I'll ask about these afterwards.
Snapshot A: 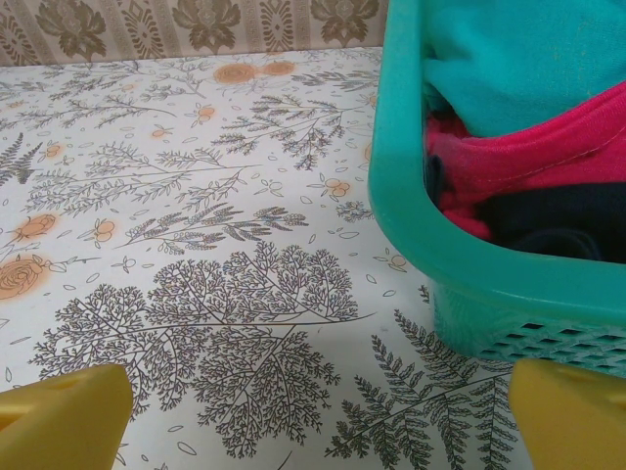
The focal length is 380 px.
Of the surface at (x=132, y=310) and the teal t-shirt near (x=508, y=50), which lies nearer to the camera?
the teal t-shirt near (x=508, y=50)
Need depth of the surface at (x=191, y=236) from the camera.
about 22.4 centimeters
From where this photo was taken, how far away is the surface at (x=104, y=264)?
about 21.2 centimeters
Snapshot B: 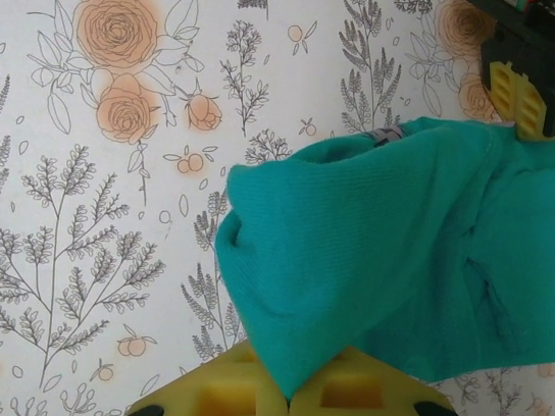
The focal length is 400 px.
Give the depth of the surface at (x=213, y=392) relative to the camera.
about 7.1 centimeters
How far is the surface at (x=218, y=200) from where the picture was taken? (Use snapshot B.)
about 21.0 centimeters
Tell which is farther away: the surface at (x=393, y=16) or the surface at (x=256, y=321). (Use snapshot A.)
the surface at (x=256, y=321)
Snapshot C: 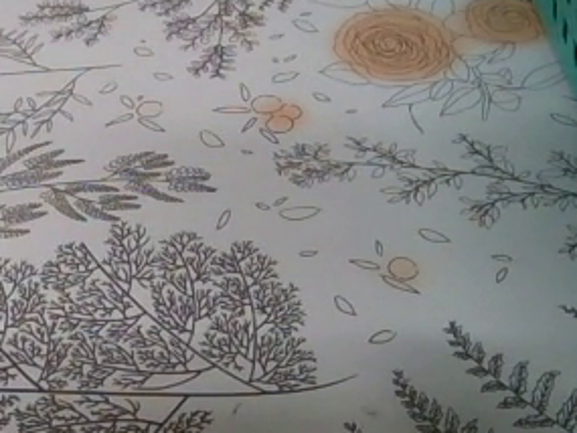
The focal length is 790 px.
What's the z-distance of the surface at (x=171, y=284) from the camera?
about 20.5 centimeters
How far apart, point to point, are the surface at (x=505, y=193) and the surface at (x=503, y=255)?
about 2.2 centimeters
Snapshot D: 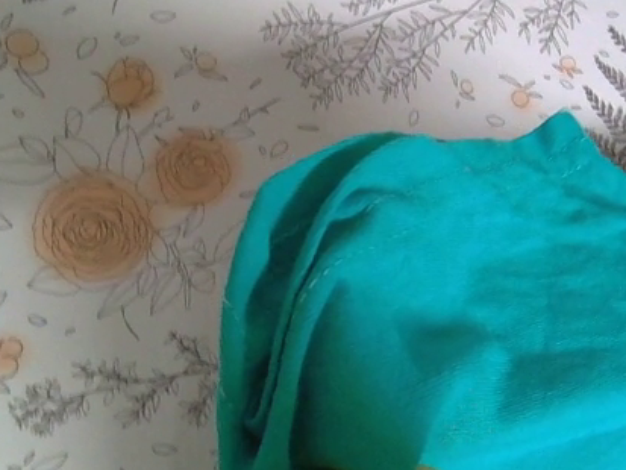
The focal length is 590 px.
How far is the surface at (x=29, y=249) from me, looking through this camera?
about 21.4 centimeters
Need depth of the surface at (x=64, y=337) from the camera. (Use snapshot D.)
about 20.9 centimeters
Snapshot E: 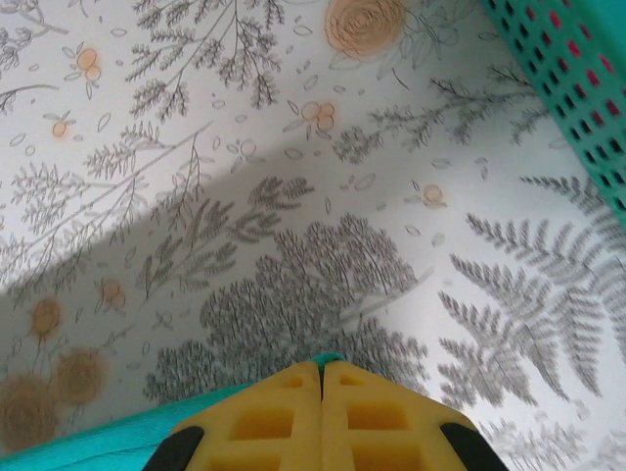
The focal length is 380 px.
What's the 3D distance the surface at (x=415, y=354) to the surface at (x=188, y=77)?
about 18.3 centimeters
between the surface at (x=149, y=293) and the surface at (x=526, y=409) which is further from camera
the surface at (x=149, y=293)
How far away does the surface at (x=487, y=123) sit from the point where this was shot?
about 17.5 centimeters
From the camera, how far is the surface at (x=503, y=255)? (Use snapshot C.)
about 21.6 centimeters
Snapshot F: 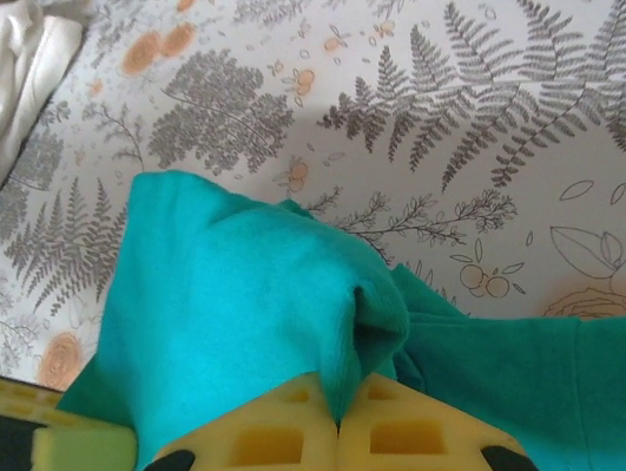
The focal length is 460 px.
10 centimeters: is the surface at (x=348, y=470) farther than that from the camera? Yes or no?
no
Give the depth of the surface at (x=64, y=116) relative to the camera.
about 39.9 centimeters
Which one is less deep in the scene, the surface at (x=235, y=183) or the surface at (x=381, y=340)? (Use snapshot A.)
the surface at (x=381, y=340)
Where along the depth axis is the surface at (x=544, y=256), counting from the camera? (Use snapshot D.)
about 22.5 centimeters
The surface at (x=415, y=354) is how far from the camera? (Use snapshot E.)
about 17.6 centimeters
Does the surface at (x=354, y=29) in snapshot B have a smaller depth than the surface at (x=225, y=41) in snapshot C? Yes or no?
yes
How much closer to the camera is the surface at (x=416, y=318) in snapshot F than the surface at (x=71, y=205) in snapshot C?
5.7 centimeters
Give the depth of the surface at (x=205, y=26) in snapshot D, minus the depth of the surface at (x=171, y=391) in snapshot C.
5.7 centimeters
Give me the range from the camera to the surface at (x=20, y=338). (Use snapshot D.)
about 20.7 centimeters
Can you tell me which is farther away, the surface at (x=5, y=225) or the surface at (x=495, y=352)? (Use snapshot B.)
the surface at (x=495, y=352)
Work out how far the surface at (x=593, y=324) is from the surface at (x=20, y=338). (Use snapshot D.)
about 20.7 centimeters
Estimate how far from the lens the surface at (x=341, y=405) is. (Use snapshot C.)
about 18.6 centimeters
